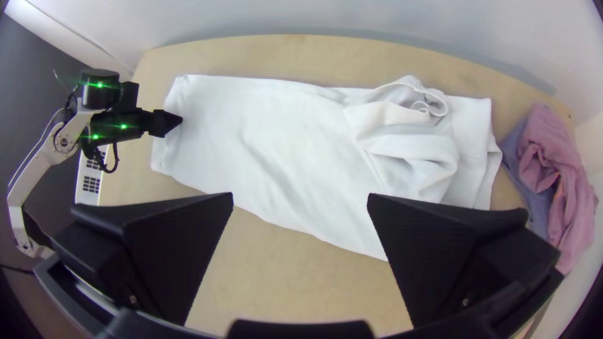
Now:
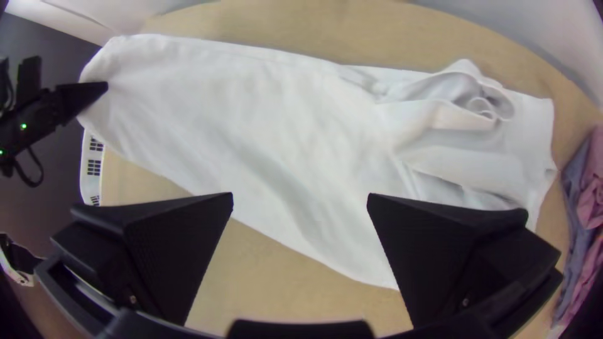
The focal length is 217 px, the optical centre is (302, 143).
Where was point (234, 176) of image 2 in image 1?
[241, 168]
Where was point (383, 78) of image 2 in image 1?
[351, 94]
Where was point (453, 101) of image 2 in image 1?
[399, 104]
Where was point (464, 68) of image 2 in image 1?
[406, 81]
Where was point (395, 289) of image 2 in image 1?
[368, 251]
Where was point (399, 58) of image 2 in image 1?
[360, 78]
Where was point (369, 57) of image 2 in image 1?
[339, 79]
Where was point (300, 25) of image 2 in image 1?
[291, 58]
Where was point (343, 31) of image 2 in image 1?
[321, 62]
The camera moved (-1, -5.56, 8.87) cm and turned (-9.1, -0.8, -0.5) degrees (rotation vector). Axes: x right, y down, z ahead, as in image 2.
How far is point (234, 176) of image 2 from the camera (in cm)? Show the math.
In image 1: (241, 168)
Lens distortion: small
Without the rotation = (241, 168) rotated by (9.1, 0.8, 0.5) degrees = (245, 133)
Parallax in y = 133 − 176 = -43 px
Pixels from centre = 133 − 143 = -10 px
Depth = (focal length × move down − pixels from centre × move ahead) ÷ parallax = (217 × (-5.56) − (-10) × 8.87) ÷ (-43) = (-1206.52 − (-88.7)) ÷ (-43) = -1117.82 ÷ (-43) = 26.0 cm
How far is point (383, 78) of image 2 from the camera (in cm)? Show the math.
In image 1: (351, 94)
Lens distortion: too large to triangulate
Estimated depth ≈ 20.5 cm
